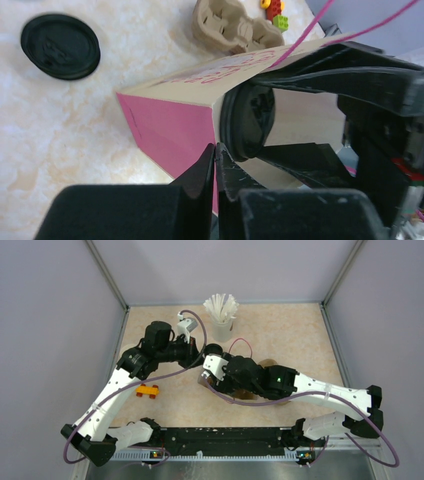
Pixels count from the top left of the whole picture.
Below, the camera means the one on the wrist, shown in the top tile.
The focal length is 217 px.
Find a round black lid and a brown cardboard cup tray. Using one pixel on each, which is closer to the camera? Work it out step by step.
Round black lid: at (60, 46), depth ≈ 31.4 cm
Brown cardboard cup tray: at (235, 27), depth ≈ 43.1 cm
Compare the depths: 31.4 < 43.1
Answer: round black lid
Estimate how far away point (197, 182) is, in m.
0.08
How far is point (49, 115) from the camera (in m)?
0.34
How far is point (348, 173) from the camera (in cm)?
18.3
